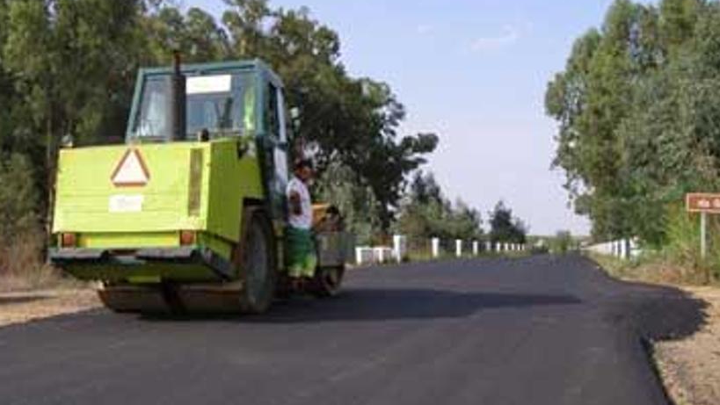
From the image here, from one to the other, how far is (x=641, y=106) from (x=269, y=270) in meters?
29.0

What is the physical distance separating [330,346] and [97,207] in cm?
361

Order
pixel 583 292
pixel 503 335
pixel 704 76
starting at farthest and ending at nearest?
pixel 704 76, pixel 583 292, pixel 503 335

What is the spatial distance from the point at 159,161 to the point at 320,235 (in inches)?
199

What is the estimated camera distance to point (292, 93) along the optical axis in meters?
55.6

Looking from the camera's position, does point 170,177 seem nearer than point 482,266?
Yes

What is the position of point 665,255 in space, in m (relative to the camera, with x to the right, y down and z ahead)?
(7.07, 1.22, 29.80)

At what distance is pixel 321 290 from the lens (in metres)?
19.3

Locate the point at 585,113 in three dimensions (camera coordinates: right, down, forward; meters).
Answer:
(12.34, -4.87, 70.56)

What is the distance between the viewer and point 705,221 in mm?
27203

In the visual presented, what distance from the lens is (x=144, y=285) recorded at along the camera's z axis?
49.4 ft

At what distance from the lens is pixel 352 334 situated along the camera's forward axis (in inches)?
525

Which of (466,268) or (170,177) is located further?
(466,268)

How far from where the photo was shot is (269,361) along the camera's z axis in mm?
11109

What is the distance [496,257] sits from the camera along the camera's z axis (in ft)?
196

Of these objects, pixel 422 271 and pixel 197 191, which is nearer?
pixel 197 191

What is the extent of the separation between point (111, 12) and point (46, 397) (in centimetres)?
2307

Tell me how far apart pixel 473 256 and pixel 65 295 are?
42.0 metres

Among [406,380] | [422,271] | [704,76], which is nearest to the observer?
[406,380]

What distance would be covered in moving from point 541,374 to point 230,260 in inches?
197

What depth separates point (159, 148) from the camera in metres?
14.1

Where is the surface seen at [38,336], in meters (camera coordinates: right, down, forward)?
(-3.22, 1.35, 12.92)

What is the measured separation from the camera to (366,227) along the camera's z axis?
54.4 metres
